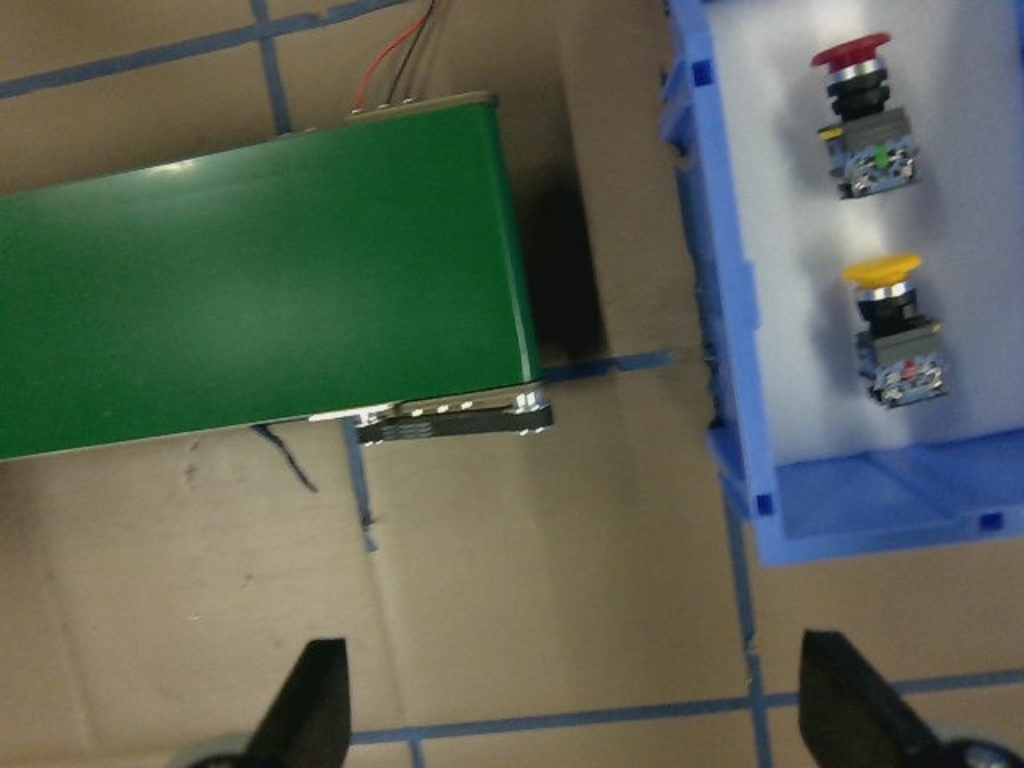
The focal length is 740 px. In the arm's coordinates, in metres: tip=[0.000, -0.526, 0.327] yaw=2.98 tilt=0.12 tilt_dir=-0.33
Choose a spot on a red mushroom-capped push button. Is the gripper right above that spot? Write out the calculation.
Red mushroom-capped push button: at (855, 52)
Where the gripper would land: (593, 427)
Offset right in the image ~ 0.134 m
Offset up in the image ~ 0.199 m
Image right, in the arm's axes = (cos(yaw), sin(yaw)) = (cos(2.98), sin(2.98)) = (-0.987, 0.161)
Image up, in the arm's axes = (-sin(yaw), cos(yaw)) = (-0.161, -0.987)
Move = offset right * image right + offset up * image up = 0.134 * (-0.987, 0.161) + 0.199 * (-0.161, -0.987) = (-0.164, -0.175) m
Target = tip + move = (0.000, -0.526) + (-0.164, -0.175) = (-0.164, -0.701) m
Distance to move = sqrt((-0.164)**2 + (-0.175)**2) = 0.240 m
Lined up (within 0.02 m)? 0.240 >= 0.02, so no
